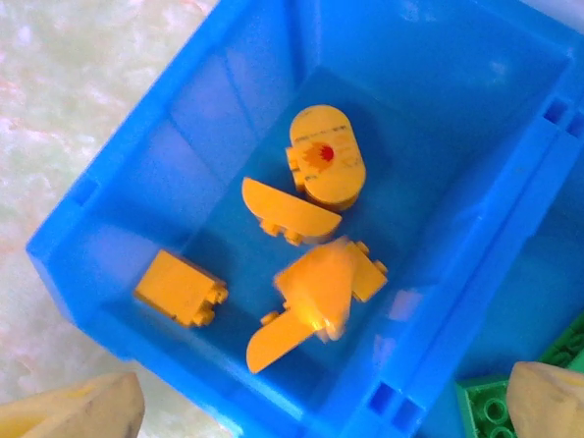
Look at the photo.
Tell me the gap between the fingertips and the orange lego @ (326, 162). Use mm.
162 millimeters

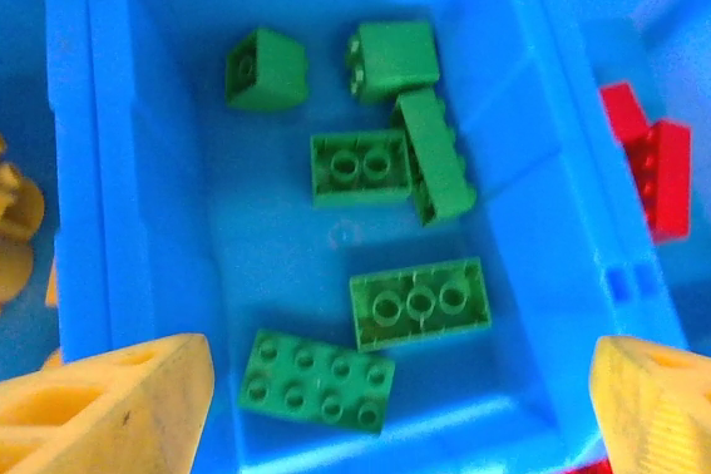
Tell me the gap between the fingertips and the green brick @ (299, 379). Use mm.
137 millimeters

